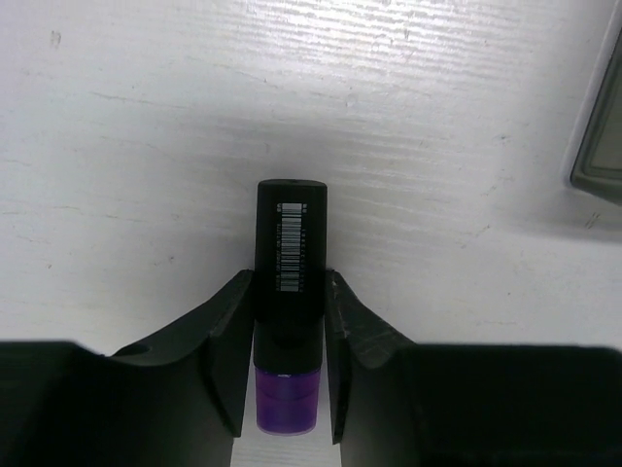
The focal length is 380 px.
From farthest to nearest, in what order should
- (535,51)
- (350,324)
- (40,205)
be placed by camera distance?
(40,205), (535,51), (350,324)

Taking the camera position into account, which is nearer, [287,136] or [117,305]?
[287,136]

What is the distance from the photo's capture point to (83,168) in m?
0.136

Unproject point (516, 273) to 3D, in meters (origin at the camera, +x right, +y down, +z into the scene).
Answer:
(0.083, 0.014, 0.148)

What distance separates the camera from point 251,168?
135mm

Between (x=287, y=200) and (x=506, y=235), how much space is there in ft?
0.277

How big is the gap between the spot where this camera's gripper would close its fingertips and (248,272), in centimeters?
1.8

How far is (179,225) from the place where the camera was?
14.3 cm

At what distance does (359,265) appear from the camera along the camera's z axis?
14.8cm

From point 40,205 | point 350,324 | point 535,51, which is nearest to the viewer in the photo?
point 350,324

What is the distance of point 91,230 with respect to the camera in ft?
0.473

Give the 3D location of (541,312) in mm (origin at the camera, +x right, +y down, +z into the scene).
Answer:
(97, 31, 154)

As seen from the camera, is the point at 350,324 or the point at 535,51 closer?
the point at 350,324

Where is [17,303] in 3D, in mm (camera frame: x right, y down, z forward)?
(-119, 27, 156)

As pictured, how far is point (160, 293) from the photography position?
153 millimetres

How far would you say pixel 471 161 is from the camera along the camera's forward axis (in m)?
0.133

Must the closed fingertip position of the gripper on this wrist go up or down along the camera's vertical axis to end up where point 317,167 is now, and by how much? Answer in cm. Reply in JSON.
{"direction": "up", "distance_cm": 4.1}

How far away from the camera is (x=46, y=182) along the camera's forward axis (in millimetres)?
138

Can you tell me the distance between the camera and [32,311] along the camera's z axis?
0.157m

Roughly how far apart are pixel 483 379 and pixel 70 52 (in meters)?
0.147

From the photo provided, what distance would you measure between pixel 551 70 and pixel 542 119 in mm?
15

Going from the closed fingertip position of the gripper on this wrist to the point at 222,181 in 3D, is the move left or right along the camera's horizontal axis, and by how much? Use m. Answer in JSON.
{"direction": "left", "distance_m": 0.024}

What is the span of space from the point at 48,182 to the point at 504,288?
0.585 feet

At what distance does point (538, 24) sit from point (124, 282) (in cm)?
17.1

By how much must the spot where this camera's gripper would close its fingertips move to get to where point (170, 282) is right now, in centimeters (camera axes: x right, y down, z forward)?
(-4.8, 0.1, 0.2)

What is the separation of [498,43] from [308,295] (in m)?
0.103

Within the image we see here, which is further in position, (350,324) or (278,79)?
(278,79)
